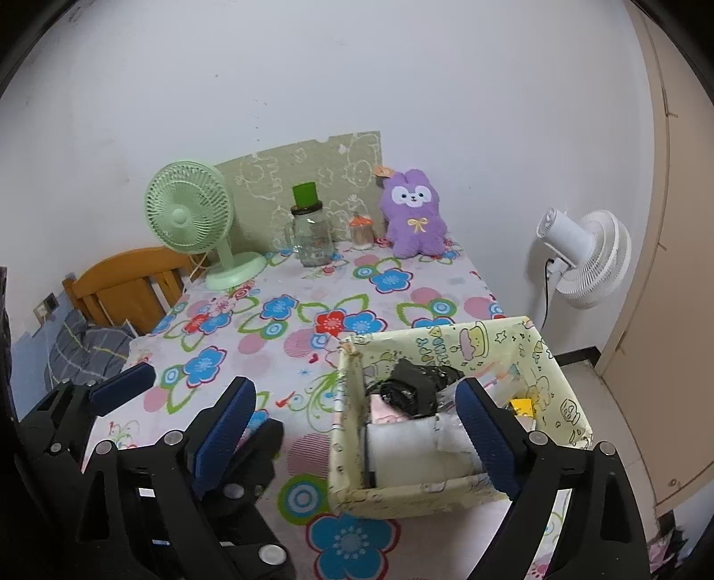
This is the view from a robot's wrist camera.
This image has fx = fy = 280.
In this photo, of the plush rabbit at (415, 219) and point (313, 435), the more distant one is the plush rabbit at (415, 219).
The vector from the patterned box at (554, 370) to the plush rabbit at (415, 219) has a length of 0.446 meters.
Measured from the camera, point (550, 225) is 0.522 meters away.
From where the picture was taken, the patterned box at (554, 370) is about 0.186 meters away.
Depth-wise, of point (527, 302) and point (311, 452), the nearer is point (311, 452).
The distance from the camera to point (321, 93) is 0.505 meters.
The camera sees point (324, 200) at a depth of 0.667 meters.
